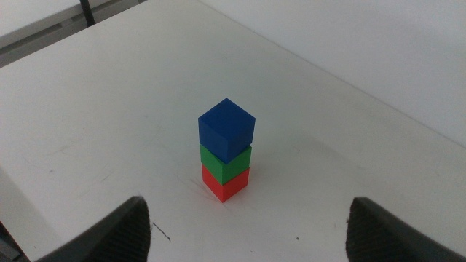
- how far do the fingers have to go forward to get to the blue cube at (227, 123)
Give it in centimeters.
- 26.8 cm
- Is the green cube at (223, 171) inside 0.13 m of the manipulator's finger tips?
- no
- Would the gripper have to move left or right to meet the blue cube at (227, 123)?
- left
